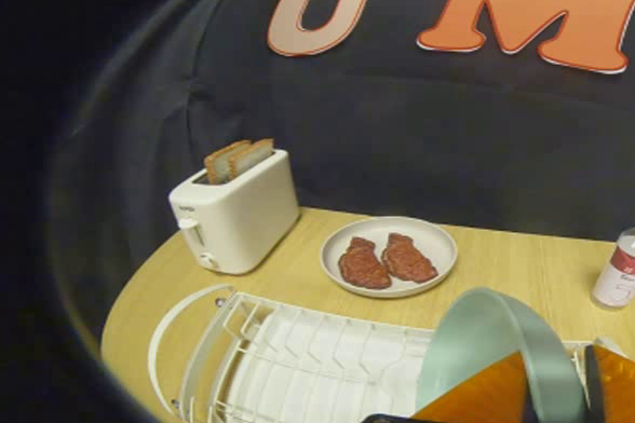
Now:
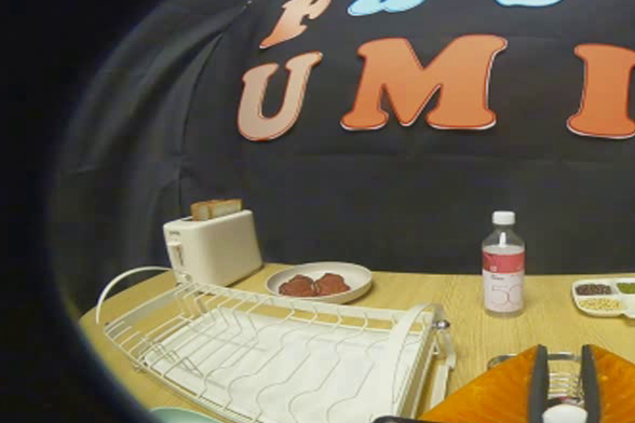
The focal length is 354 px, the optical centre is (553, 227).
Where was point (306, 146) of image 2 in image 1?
[360, 64]
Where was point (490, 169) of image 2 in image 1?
[600, 119]
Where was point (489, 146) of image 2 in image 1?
[606, 94]
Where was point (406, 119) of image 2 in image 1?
[511, 45]
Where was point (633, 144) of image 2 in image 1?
out of view
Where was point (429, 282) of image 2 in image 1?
[514, 247]
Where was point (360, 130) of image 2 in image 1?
[442, 50]
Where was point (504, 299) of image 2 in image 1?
[623, 296]
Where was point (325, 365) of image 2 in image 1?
hidden
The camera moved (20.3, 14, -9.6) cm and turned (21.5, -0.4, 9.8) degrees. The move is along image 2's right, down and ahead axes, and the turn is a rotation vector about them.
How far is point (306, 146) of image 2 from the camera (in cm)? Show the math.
Same point in image 1: (360, 64)
Lens distortion: too large to triangulate
Depth ≈ 65.6 cm
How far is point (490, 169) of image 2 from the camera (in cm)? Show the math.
Same point in image 1: (600, 119)
Lens distortion: too large to triangulate
Depth ≈ 71.2 cm
